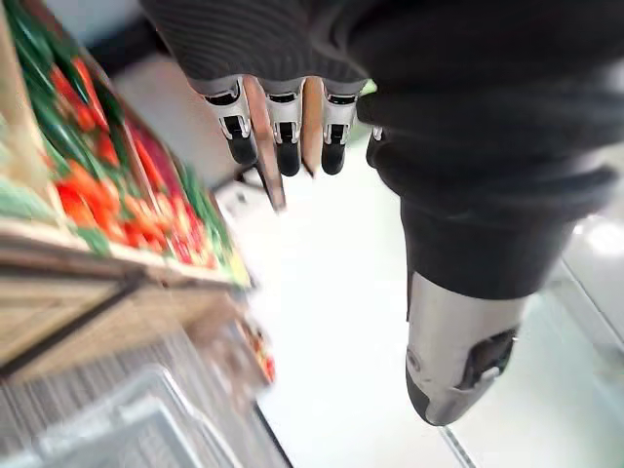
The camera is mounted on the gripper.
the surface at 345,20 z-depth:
0.050 m.
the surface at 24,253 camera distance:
0.316 m.
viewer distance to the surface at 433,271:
0.069 m.
